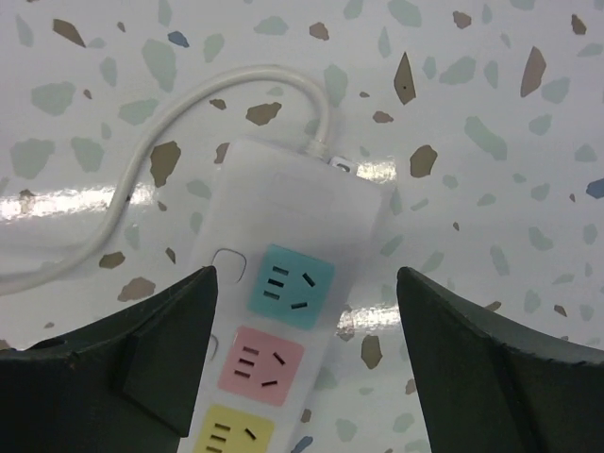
| the plug at (262, 360) width estimate | 1.3 inches. |
| distance from camera to the power strip | 6.9 inches. |
